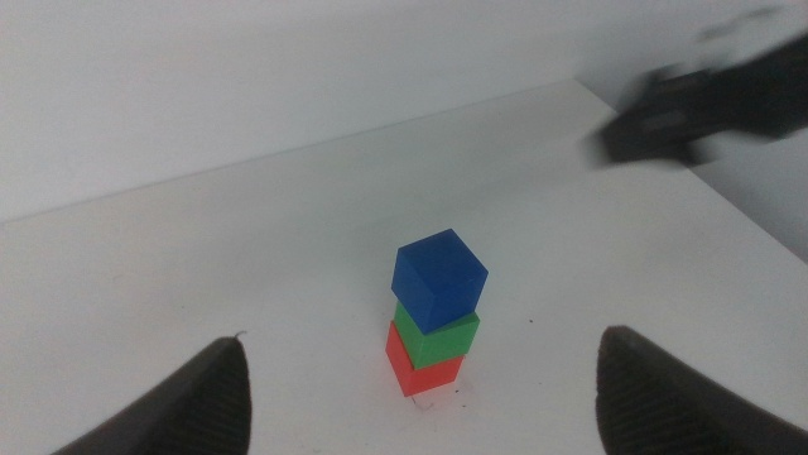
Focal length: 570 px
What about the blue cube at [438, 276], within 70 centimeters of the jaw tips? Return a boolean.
True
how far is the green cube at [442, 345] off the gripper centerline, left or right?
Right: 2.8 centimeters.
